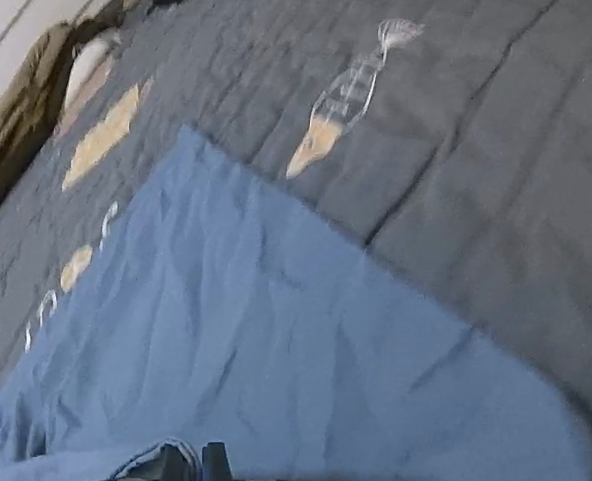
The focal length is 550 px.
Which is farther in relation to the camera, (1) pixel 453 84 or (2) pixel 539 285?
(1) pixel 453 84

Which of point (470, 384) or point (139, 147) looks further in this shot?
point (139, 147)

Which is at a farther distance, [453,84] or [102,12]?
[102,12]

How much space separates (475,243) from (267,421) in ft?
0.39

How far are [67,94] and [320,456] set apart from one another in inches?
56.57

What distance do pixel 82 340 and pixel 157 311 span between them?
0.11 m

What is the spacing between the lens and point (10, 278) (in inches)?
33.26

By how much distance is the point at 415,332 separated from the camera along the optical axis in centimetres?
21.3

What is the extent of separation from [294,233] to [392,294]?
0.298ft

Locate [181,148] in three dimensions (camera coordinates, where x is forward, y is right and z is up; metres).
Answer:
(0.526, -0.107, 0.089)

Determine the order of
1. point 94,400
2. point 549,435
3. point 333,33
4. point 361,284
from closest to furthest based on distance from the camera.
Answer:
1. point 549,435
2. point 361,284
3. point 94,400
4. point 333,33

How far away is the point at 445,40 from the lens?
0.31m

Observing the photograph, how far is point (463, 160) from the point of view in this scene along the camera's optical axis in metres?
0.25

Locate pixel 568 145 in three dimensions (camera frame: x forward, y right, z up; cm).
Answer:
(20.8, 11.2, 4.2)

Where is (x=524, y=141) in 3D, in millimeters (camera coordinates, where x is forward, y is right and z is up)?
(227, 100, 45)

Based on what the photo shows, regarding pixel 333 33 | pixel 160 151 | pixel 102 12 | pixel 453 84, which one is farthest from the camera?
pixel 102 12

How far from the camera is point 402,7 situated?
1.232ft

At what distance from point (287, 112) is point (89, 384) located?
0.25 metres

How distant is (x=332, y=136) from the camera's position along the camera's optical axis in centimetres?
34.8

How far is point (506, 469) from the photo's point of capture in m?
0.16

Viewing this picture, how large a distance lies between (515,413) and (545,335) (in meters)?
0.03

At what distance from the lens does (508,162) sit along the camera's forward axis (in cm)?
22.8

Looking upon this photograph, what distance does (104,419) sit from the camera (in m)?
0.34
